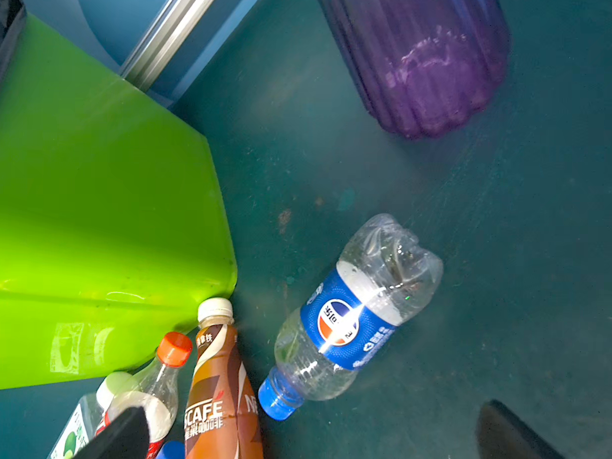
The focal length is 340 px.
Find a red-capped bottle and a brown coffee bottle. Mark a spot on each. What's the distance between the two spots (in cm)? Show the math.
Red-capped bottle: at (157, 386), depth ≈ 32.1 cm
Brown coffee bottle: at (222, 432), depth ≈ 24.6 cm
Offset across the image ≈ 8.0 cm
Depth offset = 32.1 - 24.6 = 7.5 cm
Straight-line distance = √(offset across the image² + depth offset²) = √(8.0² + 7.5²) = 11.0 cm
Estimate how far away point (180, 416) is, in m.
0.347
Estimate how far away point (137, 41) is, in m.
0.434
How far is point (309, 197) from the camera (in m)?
0.321
